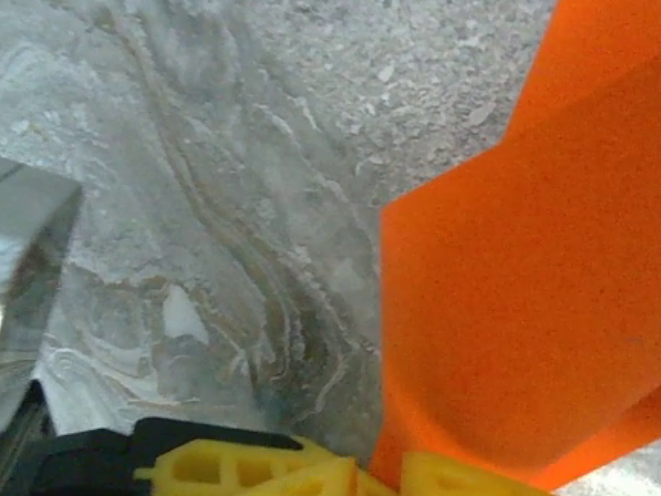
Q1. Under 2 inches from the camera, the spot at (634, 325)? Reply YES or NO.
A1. NO

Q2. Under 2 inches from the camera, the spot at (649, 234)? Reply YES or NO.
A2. NO

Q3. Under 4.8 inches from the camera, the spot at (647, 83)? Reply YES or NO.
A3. YES

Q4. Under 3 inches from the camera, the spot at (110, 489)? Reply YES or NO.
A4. NO

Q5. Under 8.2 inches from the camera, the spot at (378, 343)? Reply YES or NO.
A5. YES

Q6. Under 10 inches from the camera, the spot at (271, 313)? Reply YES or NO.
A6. YES

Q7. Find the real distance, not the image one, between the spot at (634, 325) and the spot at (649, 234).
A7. ~0.6 inches

